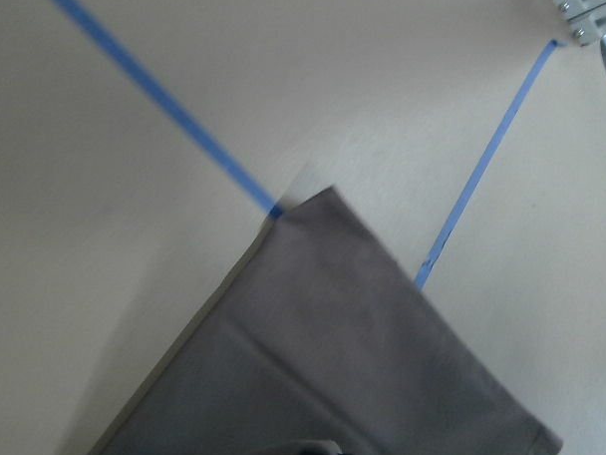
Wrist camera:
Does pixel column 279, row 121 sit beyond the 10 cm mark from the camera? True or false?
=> True
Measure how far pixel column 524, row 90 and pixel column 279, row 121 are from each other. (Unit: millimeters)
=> 271 mm
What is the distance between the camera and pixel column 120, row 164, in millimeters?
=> 251 mm
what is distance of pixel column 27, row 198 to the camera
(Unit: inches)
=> 8.9 in
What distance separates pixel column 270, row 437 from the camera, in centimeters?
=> 27.9 cm
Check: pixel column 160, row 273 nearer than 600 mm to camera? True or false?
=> True
